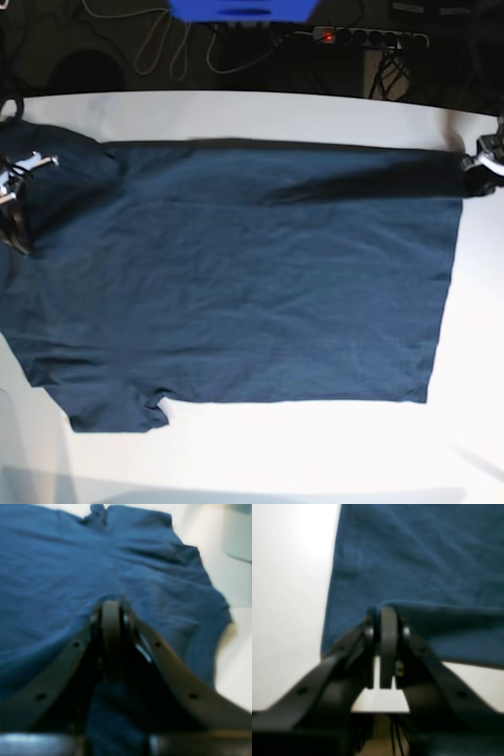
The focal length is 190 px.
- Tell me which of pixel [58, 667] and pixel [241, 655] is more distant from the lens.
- pixel [241, 655]
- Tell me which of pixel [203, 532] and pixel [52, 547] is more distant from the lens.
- pixel [203, 532]
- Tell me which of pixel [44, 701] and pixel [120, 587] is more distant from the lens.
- pixel [120, 587]
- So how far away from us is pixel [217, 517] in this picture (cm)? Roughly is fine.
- 45 centimeters
